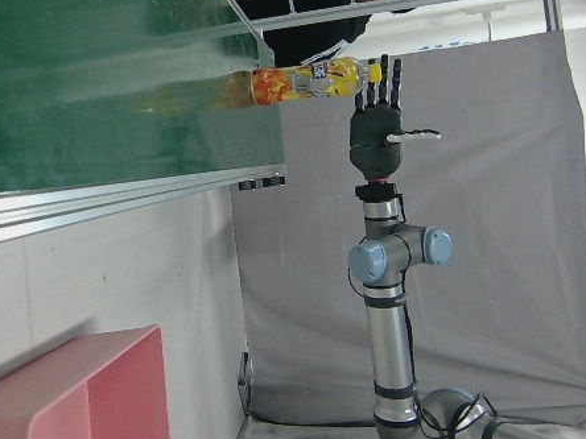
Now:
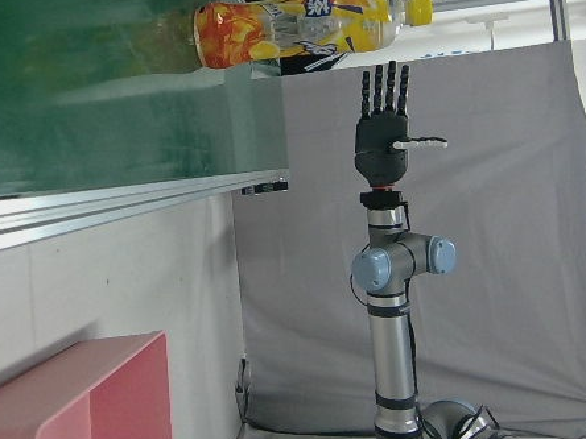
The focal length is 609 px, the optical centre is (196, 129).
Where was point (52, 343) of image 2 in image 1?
[49, 339]
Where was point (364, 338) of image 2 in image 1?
[364, 329]
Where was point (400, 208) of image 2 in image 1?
[395, 201]
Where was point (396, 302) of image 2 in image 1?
[392, 293]
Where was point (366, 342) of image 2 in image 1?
[365, 332]
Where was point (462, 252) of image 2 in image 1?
[459, 242]
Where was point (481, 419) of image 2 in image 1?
[478, 407]
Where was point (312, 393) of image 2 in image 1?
[313, 385]
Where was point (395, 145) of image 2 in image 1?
[389, 138]
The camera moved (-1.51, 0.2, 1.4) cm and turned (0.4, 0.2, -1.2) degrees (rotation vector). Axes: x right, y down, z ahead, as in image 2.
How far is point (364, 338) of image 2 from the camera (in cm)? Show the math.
Match in image 1: (364, 329)
Lens distortion: small
Corrected for the turn = (364, 329) rotated by (-0.4, -0.2, 1.2) degrees = (358, 337)
Shift in x = 358 - 364 = -6 px, too small to triangulate
Depth ≈ 170.3 cm
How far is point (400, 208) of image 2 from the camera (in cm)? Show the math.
Match in image 1: (395, 201)
Lens distortion: small
Corrected for the turn = (395, 201) rotated by (-0.4, -0.2, 1.2) degrees = (391, 209)
Shift in x = 391 - 400 = -9 px, too small to triangulate
Depth ≈ 132.0 cm
